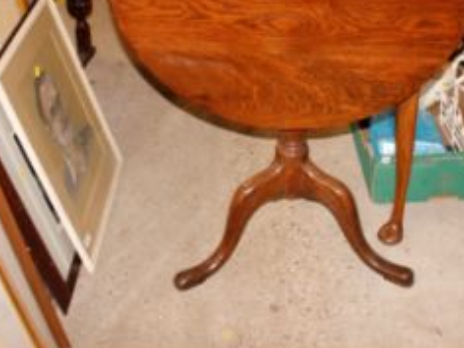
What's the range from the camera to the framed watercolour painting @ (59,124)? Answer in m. 2.31
